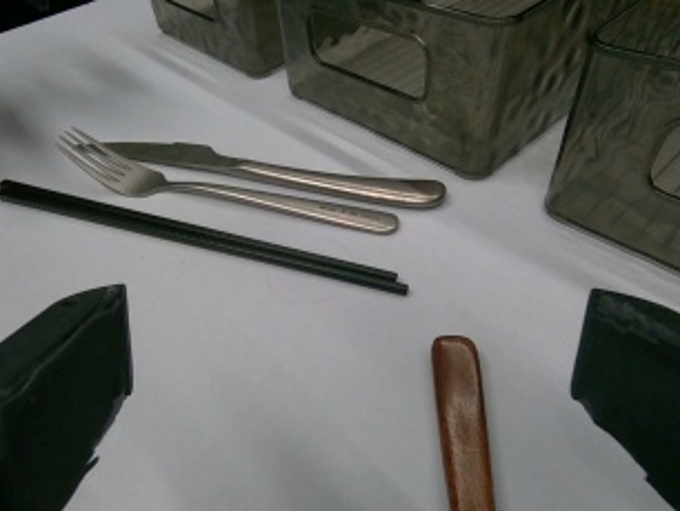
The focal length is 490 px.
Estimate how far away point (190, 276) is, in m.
0.219
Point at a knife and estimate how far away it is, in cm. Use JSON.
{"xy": [405, 194], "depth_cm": 22.9}
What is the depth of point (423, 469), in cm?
14.8
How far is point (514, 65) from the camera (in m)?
0.200
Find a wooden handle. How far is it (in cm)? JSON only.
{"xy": [456, 381], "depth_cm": 16.1}
